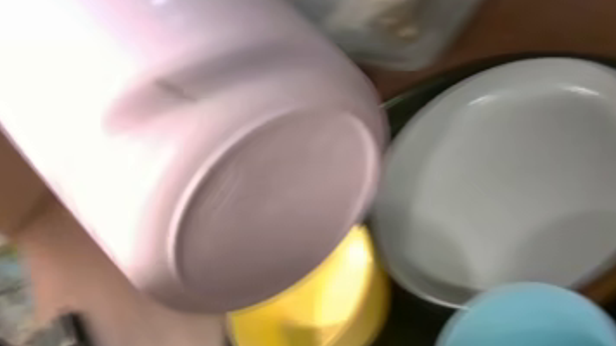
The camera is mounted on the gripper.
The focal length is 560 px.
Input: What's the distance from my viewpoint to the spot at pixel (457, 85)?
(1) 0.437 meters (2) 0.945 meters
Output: 1
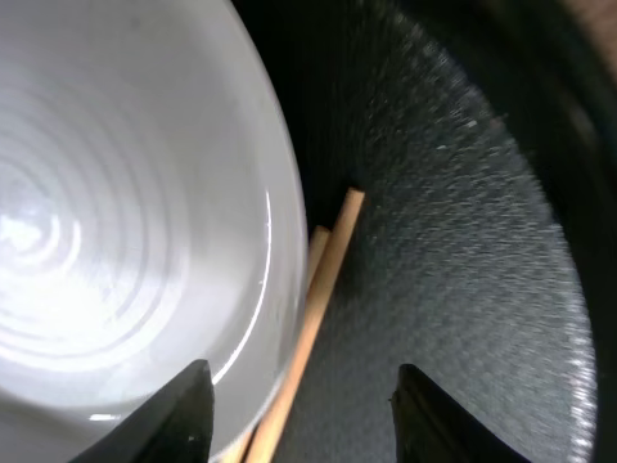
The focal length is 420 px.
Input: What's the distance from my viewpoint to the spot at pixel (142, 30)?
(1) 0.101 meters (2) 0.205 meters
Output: 1
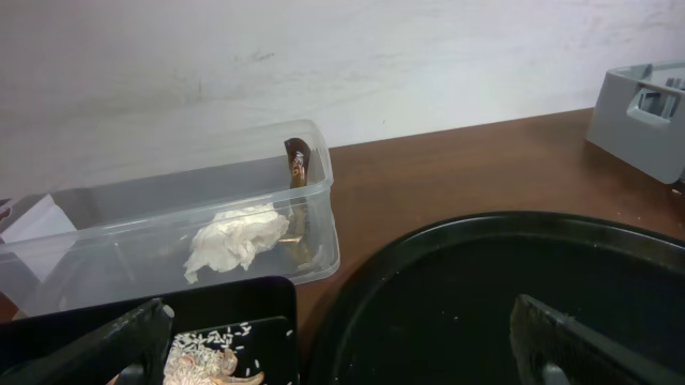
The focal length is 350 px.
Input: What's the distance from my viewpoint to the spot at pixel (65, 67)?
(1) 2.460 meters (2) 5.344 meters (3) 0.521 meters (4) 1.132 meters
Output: 3
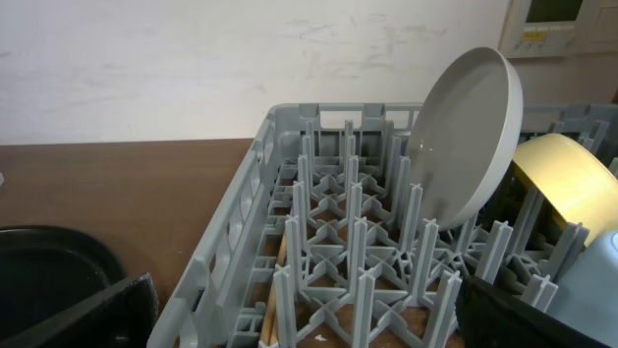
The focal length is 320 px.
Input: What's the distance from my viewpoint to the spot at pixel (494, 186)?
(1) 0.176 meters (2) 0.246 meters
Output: 2
